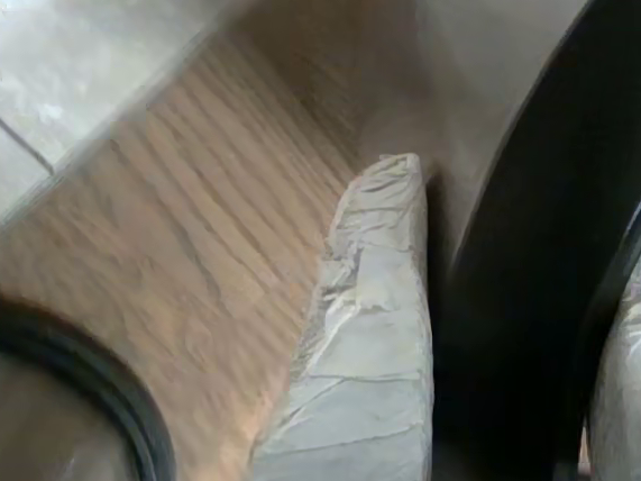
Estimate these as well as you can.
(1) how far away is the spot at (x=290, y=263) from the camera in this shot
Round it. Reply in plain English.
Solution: It's 18 inches away.
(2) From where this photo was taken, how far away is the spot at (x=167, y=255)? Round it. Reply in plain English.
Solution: It's roughly 18 inches from the lens.
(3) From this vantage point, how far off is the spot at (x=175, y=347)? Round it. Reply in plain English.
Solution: Roughly 18 inches.
